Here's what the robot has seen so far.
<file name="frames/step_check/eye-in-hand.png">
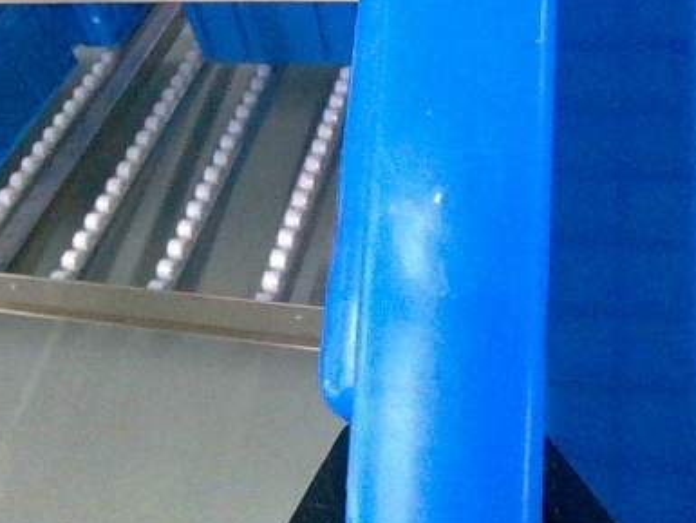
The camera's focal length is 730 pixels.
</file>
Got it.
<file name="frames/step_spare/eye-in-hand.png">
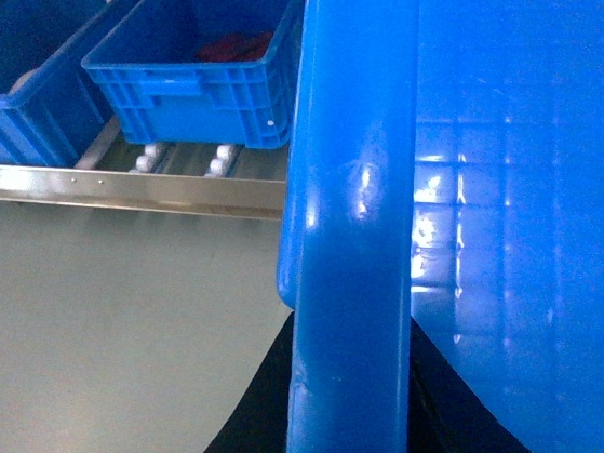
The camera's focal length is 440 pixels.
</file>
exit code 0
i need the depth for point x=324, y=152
Approximately 6.9 cm

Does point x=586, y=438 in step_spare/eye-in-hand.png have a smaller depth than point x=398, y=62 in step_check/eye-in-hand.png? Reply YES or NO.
NO

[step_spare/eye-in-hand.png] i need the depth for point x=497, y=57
Approximately 22.9 cm

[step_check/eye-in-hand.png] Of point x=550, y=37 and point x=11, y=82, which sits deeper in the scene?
Point x=11, y=82

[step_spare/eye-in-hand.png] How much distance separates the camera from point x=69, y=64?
Approximately 77.8 cm

